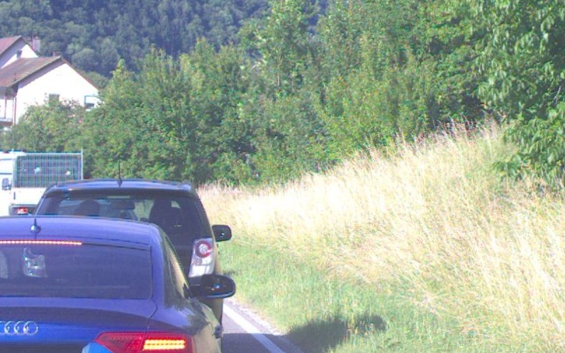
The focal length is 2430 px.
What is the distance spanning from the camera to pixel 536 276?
861 inches

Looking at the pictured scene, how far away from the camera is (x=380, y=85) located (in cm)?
5865

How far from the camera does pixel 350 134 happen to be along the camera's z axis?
6346 centimetres

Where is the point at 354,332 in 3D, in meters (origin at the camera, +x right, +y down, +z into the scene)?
(0.68, 1.47, 23.03)

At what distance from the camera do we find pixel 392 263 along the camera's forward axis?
1236 inches

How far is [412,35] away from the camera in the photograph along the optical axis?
65641 mm

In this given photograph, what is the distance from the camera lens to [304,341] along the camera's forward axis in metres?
24.5

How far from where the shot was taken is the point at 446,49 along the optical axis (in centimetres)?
6552

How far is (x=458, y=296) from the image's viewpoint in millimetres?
27914

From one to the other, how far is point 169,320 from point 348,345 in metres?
11.9

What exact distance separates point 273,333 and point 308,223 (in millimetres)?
23390

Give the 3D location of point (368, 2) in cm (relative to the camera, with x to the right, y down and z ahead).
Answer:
(229, -458, 6439)

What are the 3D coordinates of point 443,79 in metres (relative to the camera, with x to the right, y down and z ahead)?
(3.80, -2.28, 57.57)

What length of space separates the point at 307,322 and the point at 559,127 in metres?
10.4

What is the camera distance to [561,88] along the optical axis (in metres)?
35.9
